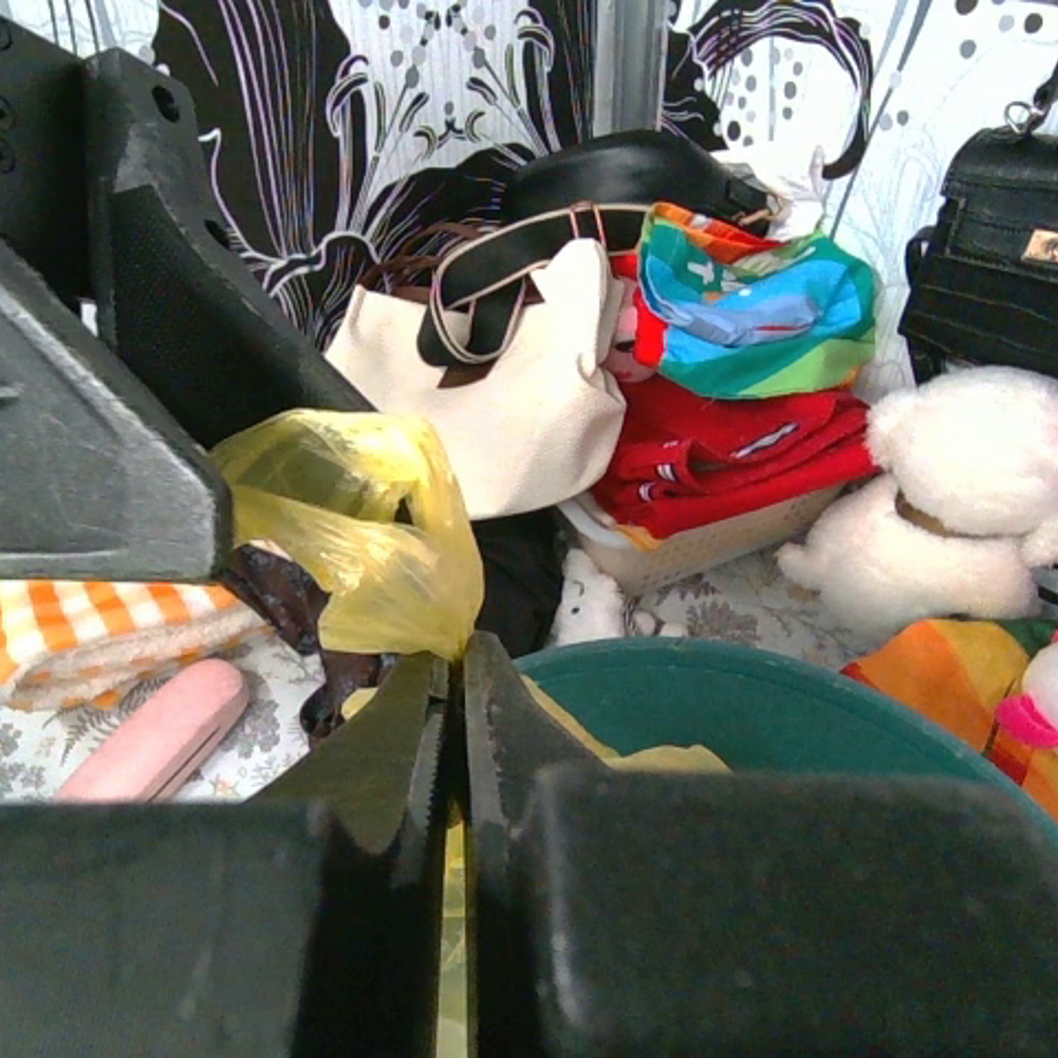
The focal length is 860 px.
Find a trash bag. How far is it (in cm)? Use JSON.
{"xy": [351, 490], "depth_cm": 13.6}
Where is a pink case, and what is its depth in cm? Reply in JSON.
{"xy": [179, 726], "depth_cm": 61.1}
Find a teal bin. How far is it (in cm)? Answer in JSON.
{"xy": [768, 710], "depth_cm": 30.9}
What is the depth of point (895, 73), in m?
0.599
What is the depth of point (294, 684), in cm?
66.4
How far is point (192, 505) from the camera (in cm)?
12.2
